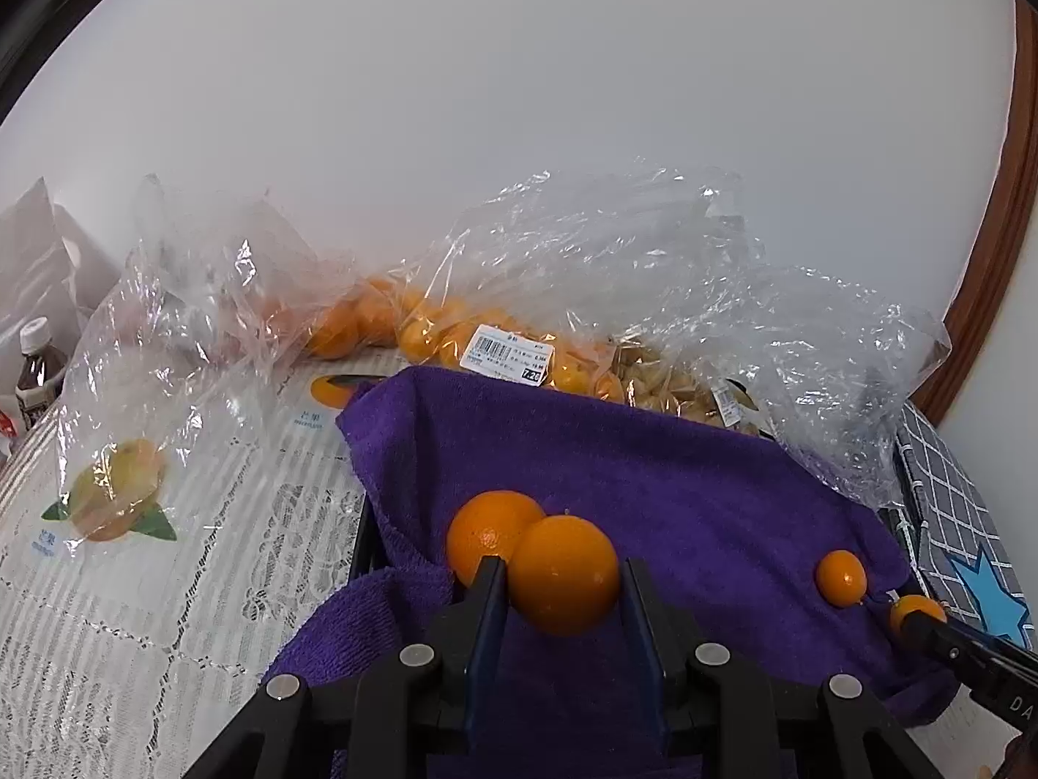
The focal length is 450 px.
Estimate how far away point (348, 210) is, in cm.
31.4
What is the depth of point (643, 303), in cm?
35.0
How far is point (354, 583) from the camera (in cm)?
12.3
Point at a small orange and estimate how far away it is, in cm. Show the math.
Location: (490, 523)
Opposite edges: (454, 571), (519, 493)
Size in pixels = sqrt((519 - 454)**2 + (571 - 493)**2) = 102 px
True size ~ 3.8 cm
Depth = focal length * true size / size in pixels = 450 * 3.8 / 102 = 16.8 cm
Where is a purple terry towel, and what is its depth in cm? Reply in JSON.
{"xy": [730, 523], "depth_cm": 26.2}
